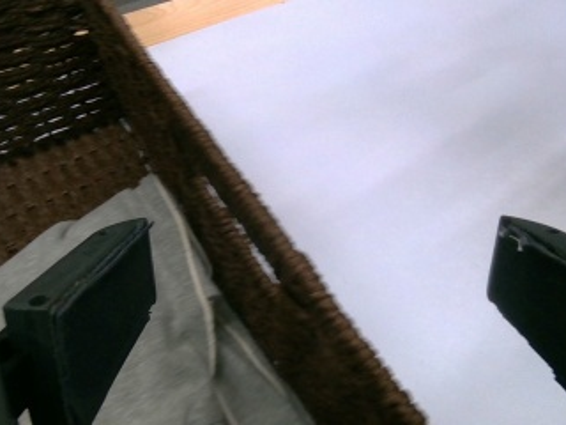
In this photo, of the grey cloth at (167,347) and the point at (540,50), the more distant one is the point at (540,50).
From the lens, the point at (41,236) is about 20.4 centimetres away.
The point at (48,172) is more remote from the camera than the point at (0,406) by 22.3 centimetres.
The point at (352,231) is at a depth of 27.1 centimetres.
From where the picture was taken, the point at (464,108) is about 34.7 centimetres away.
The camera sees the point at (476,386) at a depth of 22.0 centimetres.
A straight line from the grey cloth at (167,347) to the point at (540,50) would be 46.1 centimetres long.
